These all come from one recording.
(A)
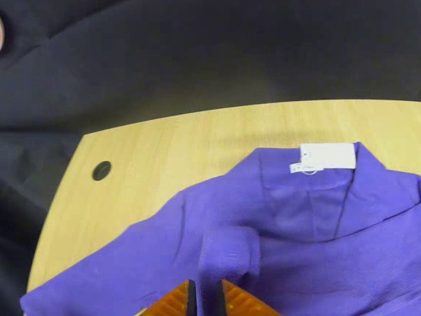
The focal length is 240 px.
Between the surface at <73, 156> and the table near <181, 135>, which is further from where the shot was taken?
the surface at <73, 156>

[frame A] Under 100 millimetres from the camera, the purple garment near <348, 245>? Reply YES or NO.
NO

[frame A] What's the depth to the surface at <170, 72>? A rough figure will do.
approximately 380 millimetres

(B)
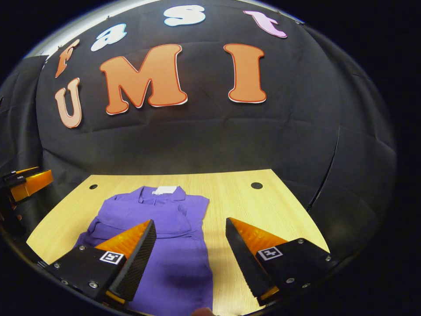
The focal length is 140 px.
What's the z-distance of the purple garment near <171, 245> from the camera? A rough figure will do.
approximately 295 millimetres

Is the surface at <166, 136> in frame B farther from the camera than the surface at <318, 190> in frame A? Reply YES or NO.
YES

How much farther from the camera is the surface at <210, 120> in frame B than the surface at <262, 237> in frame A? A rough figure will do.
262 millimetres

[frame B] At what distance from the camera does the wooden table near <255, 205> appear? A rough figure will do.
approximately 473 millimetres

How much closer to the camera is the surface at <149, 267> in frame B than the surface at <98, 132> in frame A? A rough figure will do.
377 millimetres

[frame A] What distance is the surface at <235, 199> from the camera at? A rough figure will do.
approximately 334 millimetres

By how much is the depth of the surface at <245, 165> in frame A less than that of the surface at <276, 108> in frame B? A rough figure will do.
171 millimetres

